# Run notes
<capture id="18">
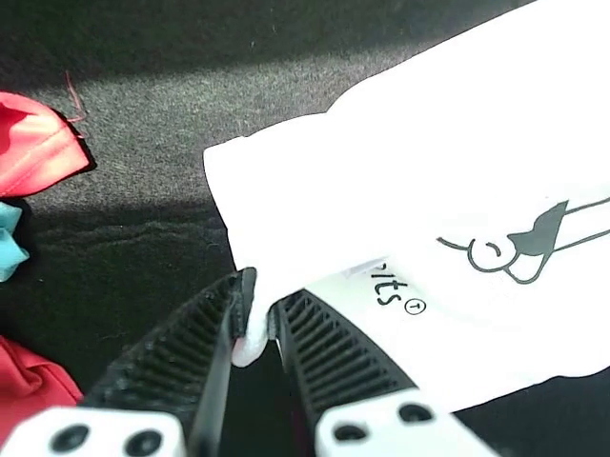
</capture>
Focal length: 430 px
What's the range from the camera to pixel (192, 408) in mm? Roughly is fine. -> 80 mm
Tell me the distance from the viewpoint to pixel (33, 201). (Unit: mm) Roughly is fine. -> 213 mm
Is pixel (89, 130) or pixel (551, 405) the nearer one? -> pixel (89, 130)
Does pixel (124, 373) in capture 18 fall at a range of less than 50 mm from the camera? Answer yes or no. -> no
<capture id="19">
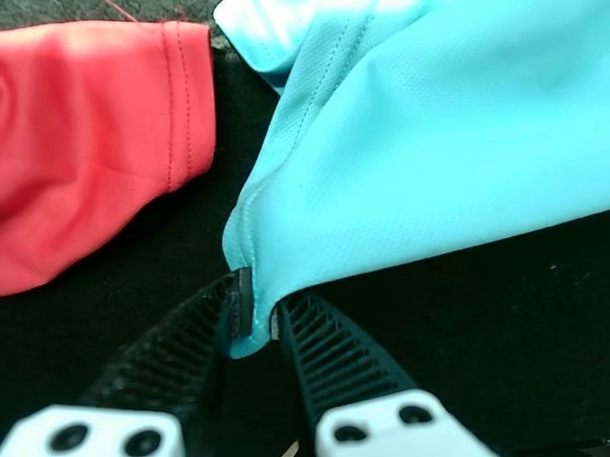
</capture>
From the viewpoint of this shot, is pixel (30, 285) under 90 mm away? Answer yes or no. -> no
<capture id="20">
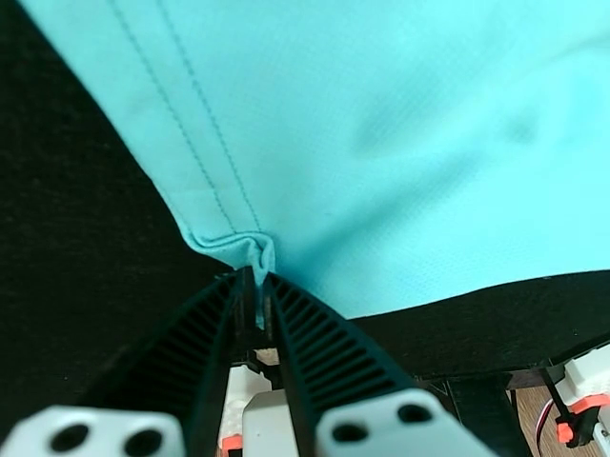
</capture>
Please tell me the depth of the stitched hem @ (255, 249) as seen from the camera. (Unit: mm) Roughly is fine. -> 130 mm
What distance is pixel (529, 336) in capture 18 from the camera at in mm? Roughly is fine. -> 213 mm
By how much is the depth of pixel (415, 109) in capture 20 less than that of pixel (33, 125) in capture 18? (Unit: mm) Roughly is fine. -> 88 mm
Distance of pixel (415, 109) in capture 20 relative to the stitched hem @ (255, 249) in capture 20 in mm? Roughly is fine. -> 59 mm
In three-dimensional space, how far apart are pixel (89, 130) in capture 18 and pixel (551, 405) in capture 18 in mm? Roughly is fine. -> 295 mm
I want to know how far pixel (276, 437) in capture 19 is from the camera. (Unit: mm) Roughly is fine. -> 241 mm
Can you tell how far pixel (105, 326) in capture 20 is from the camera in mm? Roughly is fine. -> 175 mm
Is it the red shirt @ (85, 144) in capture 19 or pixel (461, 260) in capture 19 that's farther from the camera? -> pixel (461, 260) in capture 19
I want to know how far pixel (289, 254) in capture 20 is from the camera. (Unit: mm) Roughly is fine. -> 139 mm
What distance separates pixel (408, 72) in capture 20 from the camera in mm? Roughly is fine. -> 101 mm
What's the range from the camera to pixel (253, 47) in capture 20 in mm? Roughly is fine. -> 95 mm
